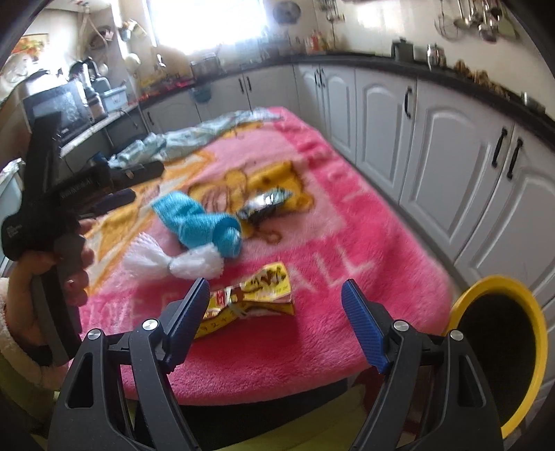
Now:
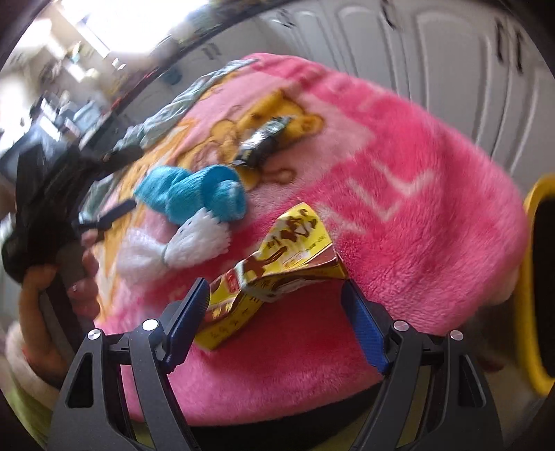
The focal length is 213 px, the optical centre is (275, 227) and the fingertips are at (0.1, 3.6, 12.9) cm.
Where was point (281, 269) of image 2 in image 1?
[255, 299]
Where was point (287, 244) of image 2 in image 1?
[263, 285]
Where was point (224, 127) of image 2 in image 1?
[237, 176]
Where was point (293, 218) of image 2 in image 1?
[272, 271]
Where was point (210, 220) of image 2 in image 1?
[215, 253]
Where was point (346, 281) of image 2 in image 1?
[293, 318]
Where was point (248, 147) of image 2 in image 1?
[252, 207]
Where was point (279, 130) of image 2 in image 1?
[280, 203]
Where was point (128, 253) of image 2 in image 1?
[137, 252]
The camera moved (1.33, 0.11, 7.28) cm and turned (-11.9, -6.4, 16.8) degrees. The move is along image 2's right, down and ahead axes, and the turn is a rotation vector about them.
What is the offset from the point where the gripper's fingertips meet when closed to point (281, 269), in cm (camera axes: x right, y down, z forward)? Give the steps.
In image 1: (255, 299)
Lens distortion: too large to triangulate
Depth by eye ≈ 12.3 cm
Right of the camera = (x - centre x) * depth / focal length = (281 - 275) * 12.3 / 213 = 0.3 cm
Down from the camera = (y - centre y) * depth / focal length = (269 - 227) * 12.3 / 213 = 2.4 cm
From the fingertips = (right, down, depth) - fingertips = (0.3, 2.4, 12.3) - (0.1, 3.6, 12.9) = (0.2, -1.2, -0.6) cm
Between the fingers? maybe
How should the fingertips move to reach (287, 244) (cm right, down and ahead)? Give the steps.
In image 1: (263, 285)
Lens distortion: small
Without the rotation = (263, 285) rotated by (11.9, 6.4, -16.8) degrees = (297, 238)
Shift in x = 297 - 287 = 10 px
Pixels from centre = 297 - 275 = 22 px
Depth = (focal length * move right - pixels from centre * move ahead) / shift = (213 * 1.33 - 22 * 7.28) / 10 = (283.29 - 160.16) / 10 = 123.13 / 10 = 12.3 cm
Right of the camera = (x - centre x) * depth / focal length = (287 - 275) * 12.3 / 213 = 0.7 cm
Down from the camera = (y - centre y) * depth / focal length = (244 - 227) * 12.3 / 213 = 1.0 cm
From the fingertips = (right, down, depth) - fingertips = (0.7, 1.0, 12.3) - (0.1, 3.6, 12.9) = (0.6, -2.6, -0.6) cm
Between the fingers? no
